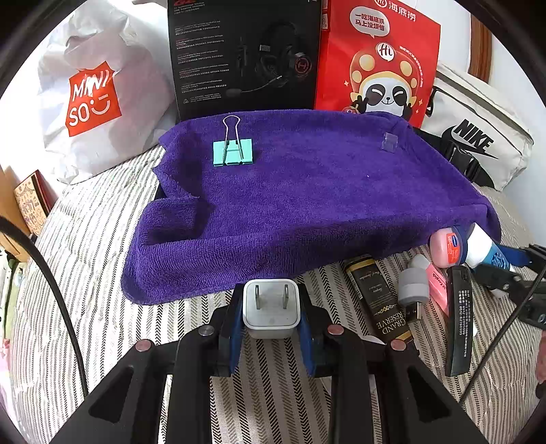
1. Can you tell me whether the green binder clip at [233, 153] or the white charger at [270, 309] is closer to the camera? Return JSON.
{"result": "white charger"}
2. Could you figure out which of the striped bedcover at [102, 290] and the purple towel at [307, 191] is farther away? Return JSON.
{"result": "purple towel"}
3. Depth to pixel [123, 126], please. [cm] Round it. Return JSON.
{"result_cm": 19}
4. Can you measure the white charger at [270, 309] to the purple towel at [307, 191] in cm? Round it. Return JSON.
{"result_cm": 12}
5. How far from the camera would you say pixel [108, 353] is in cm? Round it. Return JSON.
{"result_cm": 9}
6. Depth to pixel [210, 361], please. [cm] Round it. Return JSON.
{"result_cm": 6}
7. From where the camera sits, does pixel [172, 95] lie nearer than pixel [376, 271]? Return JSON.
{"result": false}
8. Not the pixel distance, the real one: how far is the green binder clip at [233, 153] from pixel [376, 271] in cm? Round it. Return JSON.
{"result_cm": 17}
